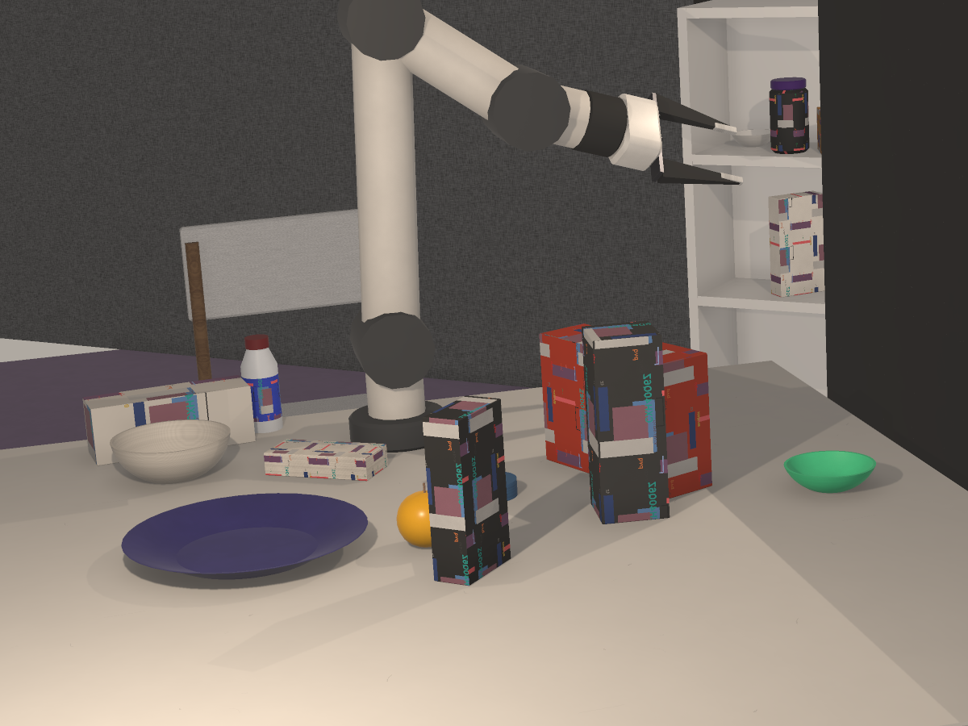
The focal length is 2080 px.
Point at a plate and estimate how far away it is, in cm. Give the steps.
Position in the image: (244, 535)
Edges: (122, 547), (366, 525)
Span in pixels = sqrt((366 - 122)^2 + (547 - 525)^2) = 245 px
Physical span ≈ 25.2 cm
Distance = focal length * physical span / span in pixels = 2080 * 25.2 / 245 = 213.9 cm
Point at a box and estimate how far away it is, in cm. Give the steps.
Position in the image: (168, 406)
Edges: (86, 432), (252, 408)
Span in pixels = sqrt((252 - 86)^2 + (432 - 408)^2) = 168 px
Physical span ≈ 20.3 cm
Distance = focal length * physical span / span in pixels = 2080 * 20.3 / 168 = 251.3 cm
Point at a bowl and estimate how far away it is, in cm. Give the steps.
Position in the image: (171, 439)
Edges: (116, 458), (227, 446)
Span in pixels = sqrt((227 - 116)^2 + (458 - 446)^2) = 112 px
Physical span ≈ 12.8 cm
Distance = focal length * physical span / span in pixels = 2080 * 12.8 / 112 = 237.7 cm
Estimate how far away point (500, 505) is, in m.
2.074
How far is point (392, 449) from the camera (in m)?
2.491
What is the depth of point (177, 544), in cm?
219.2
